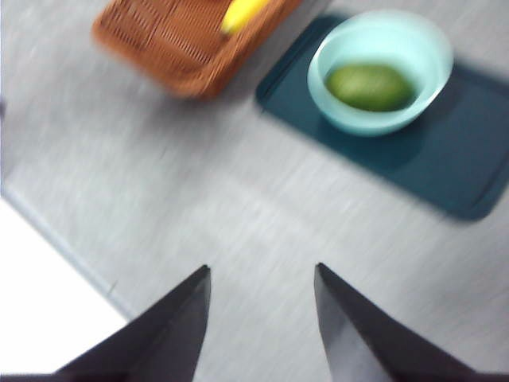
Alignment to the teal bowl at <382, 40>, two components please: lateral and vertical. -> Right: 0.122 metres and up: 0.081 metres
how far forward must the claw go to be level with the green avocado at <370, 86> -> 0.243 metres
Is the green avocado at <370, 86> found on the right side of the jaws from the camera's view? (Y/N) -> Y
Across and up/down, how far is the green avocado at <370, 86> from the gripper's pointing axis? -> Right: 0.101 metres and up: 0.041 metres
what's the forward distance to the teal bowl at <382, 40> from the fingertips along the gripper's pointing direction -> 0.288 metres
